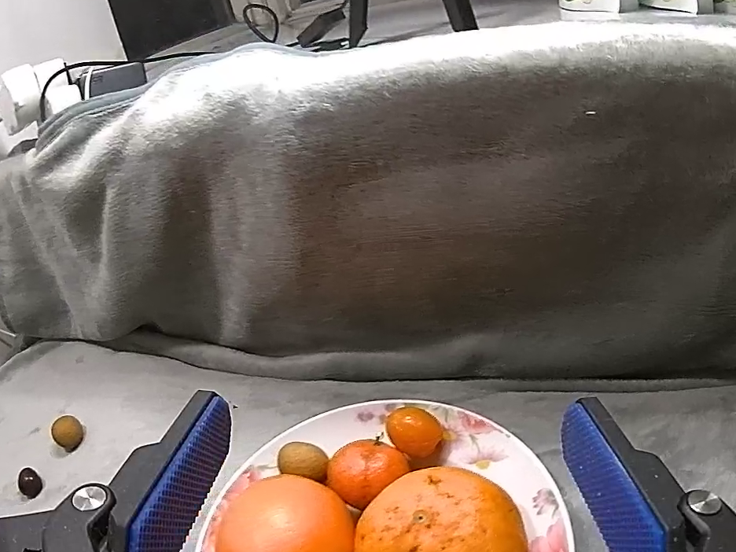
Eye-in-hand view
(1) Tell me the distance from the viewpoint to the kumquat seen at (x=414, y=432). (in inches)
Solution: approximately 9.0 in
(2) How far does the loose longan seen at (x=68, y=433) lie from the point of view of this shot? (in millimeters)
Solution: approximately 304 mm
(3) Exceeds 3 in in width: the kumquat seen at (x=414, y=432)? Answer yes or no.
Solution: no
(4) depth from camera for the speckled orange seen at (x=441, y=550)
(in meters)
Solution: approximately 0.156 m
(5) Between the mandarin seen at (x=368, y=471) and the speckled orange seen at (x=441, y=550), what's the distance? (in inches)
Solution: approximately 2.5 in
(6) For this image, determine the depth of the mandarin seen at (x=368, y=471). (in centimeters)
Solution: approximately 21.3 cm
